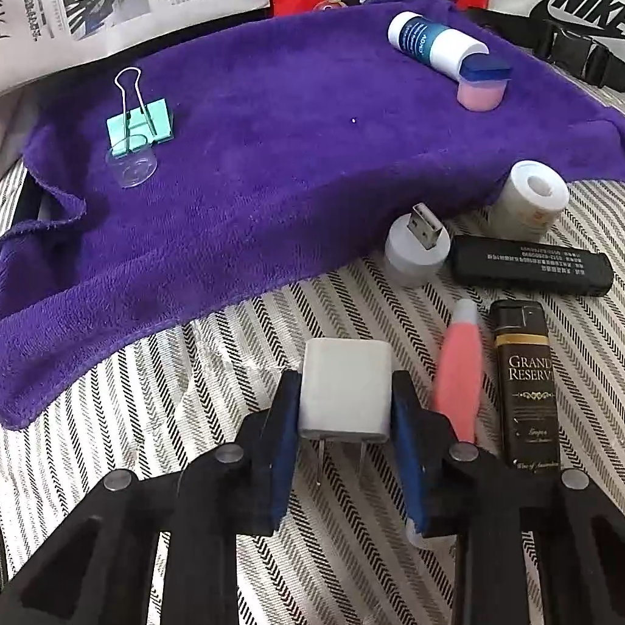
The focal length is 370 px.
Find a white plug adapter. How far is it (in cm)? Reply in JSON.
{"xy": [345, 392], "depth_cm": 10.1}
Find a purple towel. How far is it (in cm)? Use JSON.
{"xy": [311, 134], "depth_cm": 19.4}
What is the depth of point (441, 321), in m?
0.141
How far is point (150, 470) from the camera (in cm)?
11.0
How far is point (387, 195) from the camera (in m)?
0.130
